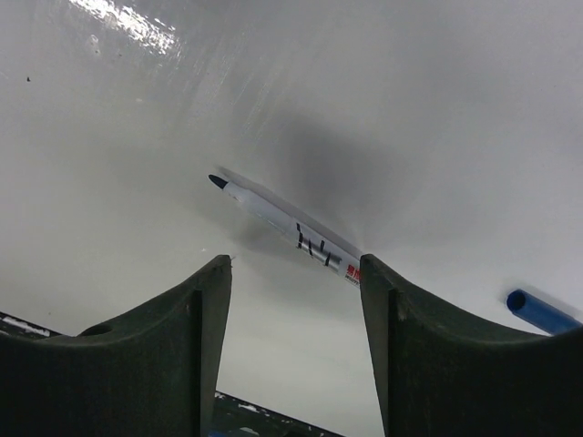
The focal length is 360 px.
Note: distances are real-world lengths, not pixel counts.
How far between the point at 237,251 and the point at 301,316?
5.4 centimetres

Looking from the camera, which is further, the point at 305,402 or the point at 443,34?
the point at 305,402

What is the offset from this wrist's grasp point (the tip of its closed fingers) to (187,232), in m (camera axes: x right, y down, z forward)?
(-0.047, -0.012, 0.007)

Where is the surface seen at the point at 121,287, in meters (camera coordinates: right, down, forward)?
(-0.091, 0.033, 0.184)

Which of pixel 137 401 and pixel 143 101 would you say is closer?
pixel 137 401

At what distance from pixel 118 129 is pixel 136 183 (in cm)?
2.3

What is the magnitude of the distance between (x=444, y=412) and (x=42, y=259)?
18.9 centimetres

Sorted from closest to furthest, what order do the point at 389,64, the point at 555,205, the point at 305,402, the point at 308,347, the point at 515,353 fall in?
1. the point at 515,353
2. the point at 389,64
3. the point at 555,205
4. the point at 308,347
5. the point at 305,402

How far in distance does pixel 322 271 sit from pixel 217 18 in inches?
4.29

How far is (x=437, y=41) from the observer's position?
0.102 metres

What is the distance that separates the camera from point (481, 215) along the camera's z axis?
139mm

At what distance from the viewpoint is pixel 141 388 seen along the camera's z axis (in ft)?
0.211

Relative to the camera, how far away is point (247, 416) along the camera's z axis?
0.886 ft

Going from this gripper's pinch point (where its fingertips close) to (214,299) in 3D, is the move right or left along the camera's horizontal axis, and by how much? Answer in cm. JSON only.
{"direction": "left", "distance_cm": 2.6}

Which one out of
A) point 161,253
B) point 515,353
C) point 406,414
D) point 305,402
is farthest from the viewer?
point 305,402

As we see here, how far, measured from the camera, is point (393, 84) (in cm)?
11.0

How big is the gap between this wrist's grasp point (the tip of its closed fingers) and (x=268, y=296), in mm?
39

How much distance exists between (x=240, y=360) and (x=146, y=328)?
0.529 ft

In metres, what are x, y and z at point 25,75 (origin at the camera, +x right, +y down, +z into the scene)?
(-0.090, -0.049, 0.117)

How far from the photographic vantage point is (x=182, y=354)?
8.6 centimetres

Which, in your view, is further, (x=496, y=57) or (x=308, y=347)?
(x=308, y=347)

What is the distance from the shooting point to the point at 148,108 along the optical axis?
12.1 centimetres

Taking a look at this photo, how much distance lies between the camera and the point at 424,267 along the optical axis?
0.159 meters

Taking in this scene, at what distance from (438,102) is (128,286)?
16.5 centimetres

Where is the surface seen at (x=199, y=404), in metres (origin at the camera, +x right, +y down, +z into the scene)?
(-0.027, 0.051, 0.099)

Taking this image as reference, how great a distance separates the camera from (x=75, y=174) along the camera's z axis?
141mm

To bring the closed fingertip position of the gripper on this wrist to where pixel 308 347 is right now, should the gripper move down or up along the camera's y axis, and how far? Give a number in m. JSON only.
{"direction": "down", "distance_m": 0.056}
